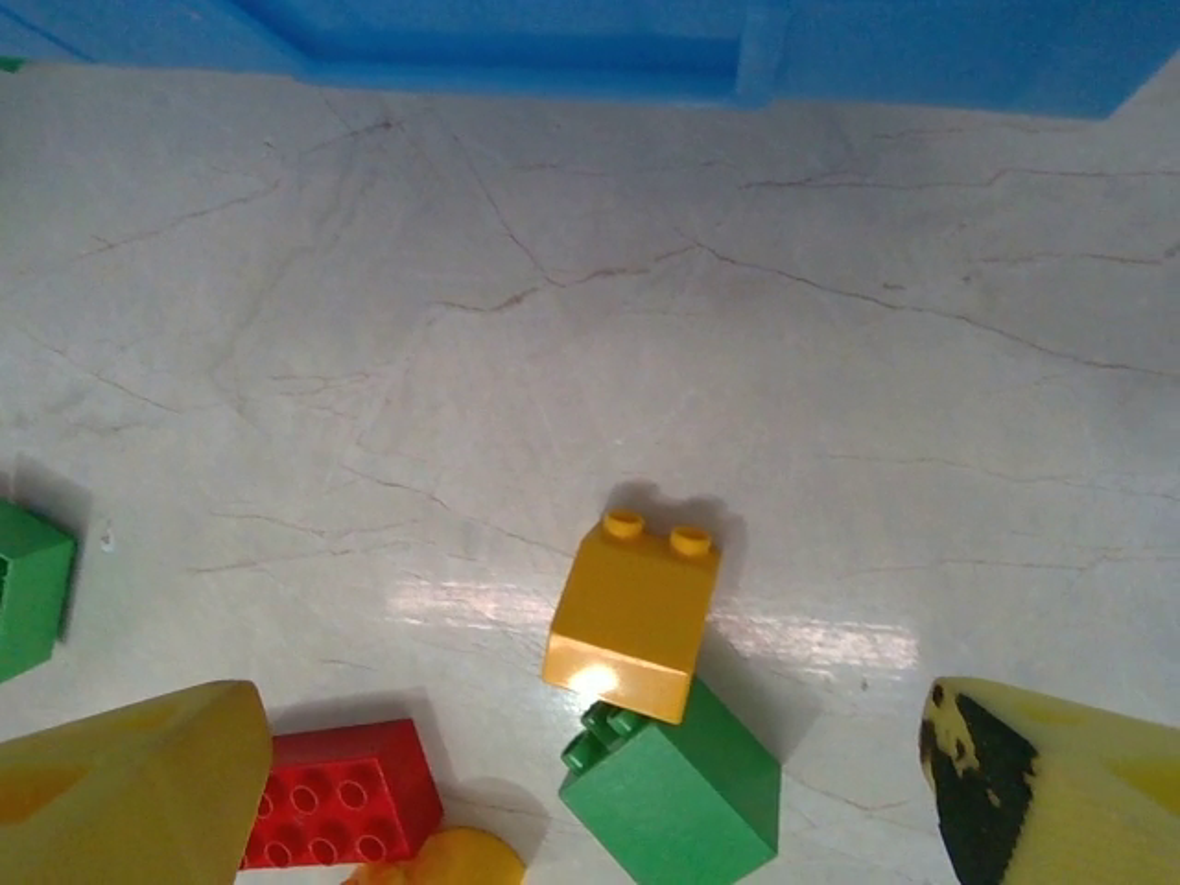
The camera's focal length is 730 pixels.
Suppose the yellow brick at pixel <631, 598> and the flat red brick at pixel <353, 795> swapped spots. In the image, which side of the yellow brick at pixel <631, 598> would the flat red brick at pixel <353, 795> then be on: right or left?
Right

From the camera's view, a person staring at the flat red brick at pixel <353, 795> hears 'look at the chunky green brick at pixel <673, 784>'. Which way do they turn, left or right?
Right

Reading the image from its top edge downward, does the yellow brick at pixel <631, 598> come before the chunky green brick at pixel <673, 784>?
Yes

